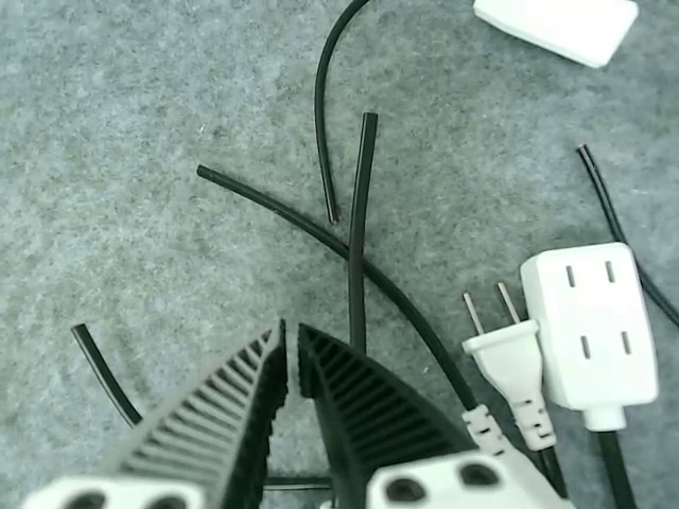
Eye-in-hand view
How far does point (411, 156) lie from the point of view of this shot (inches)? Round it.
That's 6 in.
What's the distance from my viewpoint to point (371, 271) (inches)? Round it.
It's roughly 6 in from the lens.
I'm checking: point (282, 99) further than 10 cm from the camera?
Yes.
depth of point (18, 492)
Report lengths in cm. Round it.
That's 16 cm.
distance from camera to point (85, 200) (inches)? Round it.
I'd estimate 7 in.
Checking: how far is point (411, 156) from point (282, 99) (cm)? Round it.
I get 5 cm.
